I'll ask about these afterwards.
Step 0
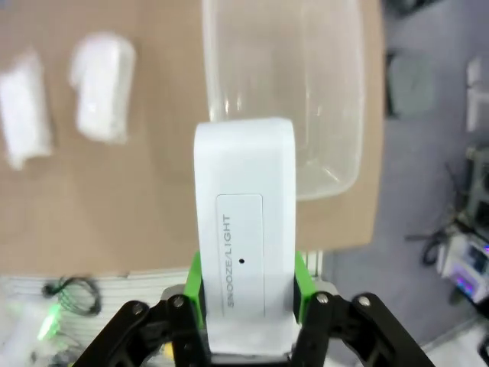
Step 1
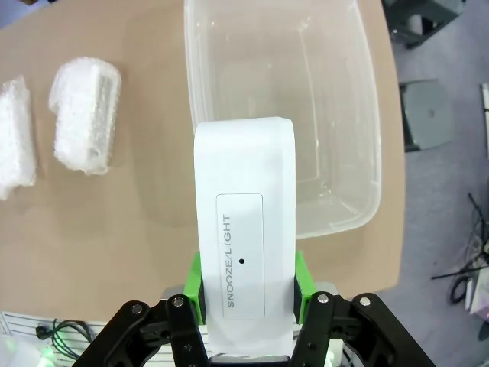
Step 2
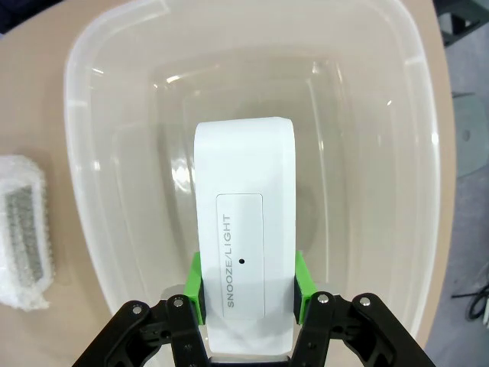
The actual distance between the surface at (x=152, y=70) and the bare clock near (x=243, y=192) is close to 17cm.
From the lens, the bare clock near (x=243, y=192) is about 12cm away.
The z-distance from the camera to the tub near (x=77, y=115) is 13cm.
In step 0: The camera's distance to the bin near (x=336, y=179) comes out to 42cm.
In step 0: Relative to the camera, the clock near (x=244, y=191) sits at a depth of 11cm.
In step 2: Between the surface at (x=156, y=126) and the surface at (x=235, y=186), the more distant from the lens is the surface at (x=156, y=126).
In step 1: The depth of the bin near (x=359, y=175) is 35cm.
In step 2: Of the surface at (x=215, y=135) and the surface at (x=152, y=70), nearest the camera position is the surface at (x=215, y=135).
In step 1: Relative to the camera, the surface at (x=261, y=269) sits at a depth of 12cm.
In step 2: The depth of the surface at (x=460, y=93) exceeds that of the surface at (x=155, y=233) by 75cm.
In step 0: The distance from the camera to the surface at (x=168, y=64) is 40cm.
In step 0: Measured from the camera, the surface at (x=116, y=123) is 36cm away.
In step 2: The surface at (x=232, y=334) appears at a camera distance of 13cm.
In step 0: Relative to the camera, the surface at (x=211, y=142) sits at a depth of 11cm.
